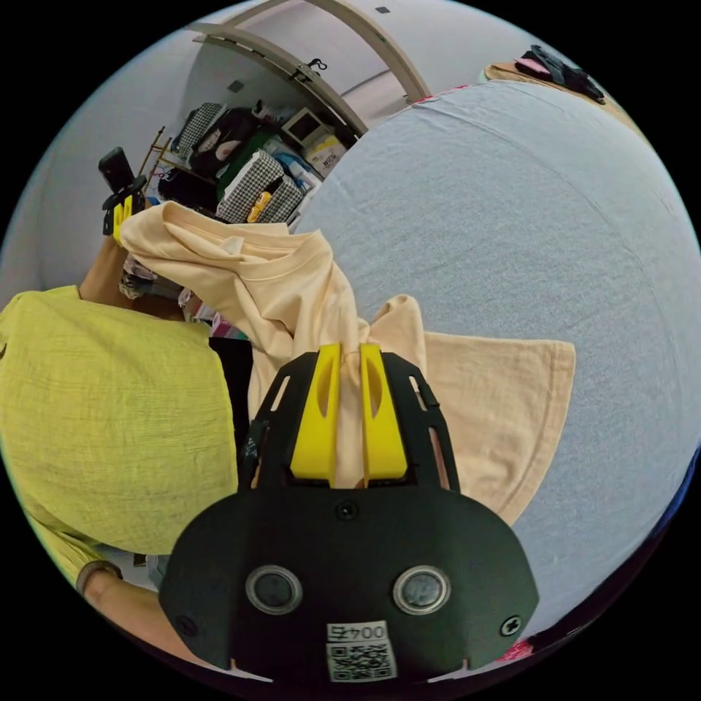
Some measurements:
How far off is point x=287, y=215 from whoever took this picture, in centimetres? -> 128.6 cm
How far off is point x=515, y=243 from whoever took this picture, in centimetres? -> 25.3 cm
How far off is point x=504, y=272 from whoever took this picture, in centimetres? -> 24.7 cm
